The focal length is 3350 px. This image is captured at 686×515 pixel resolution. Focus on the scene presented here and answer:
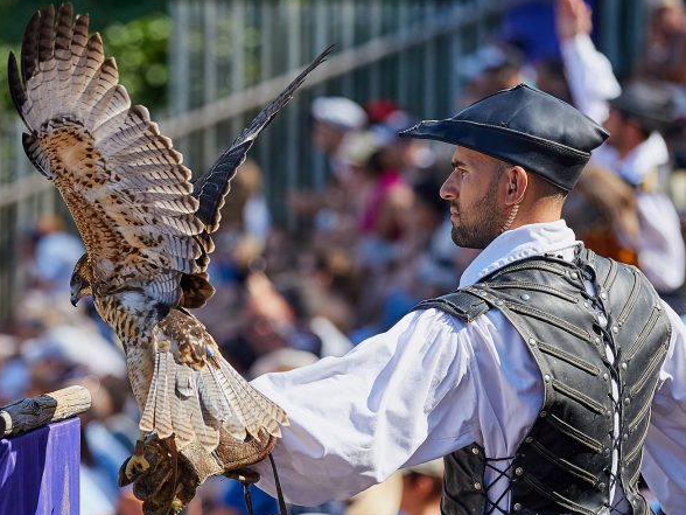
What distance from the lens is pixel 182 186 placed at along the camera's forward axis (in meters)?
7.36

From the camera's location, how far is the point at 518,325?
7.07 metres

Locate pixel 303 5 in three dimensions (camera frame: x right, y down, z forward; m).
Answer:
(-0.28, -1.83, 24.39)

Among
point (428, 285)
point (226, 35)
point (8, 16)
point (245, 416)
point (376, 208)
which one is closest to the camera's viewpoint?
point (245, 416)

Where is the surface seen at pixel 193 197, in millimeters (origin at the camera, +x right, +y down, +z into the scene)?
(-330, -131, 7391)

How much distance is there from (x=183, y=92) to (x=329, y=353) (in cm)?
953

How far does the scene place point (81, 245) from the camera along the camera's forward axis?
21634mm

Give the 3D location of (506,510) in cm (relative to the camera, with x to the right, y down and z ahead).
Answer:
(35, 54, 712)

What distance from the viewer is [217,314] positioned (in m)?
17.0

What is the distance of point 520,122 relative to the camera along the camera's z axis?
292 inches

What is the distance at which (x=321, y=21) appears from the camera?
2438 centimetres

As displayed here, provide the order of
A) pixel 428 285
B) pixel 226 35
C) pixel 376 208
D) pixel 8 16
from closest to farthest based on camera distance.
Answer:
pixel 428 285, pixel 376 208, pixel 226 35, pixel 8 16

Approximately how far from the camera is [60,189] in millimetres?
7734

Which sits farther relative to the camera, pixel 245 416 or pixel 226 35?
pixel 226 35

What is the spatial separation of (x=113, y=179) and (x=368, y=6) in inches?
684

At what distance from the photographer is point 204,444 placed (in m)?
6.80

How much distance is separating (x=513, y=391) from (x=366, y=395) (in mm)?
319

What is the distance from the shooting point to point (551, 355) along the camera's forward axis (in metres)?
7.07

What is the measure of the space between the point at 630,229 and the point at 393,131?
8421 millimetres

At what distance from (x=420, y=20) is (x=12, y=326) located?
17.1ft

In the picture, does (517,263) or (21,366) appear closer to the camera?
(517,263)

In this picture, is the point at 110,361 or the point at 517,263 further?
the point at 110,361

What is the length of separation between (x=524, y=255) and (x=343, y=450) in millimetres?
758
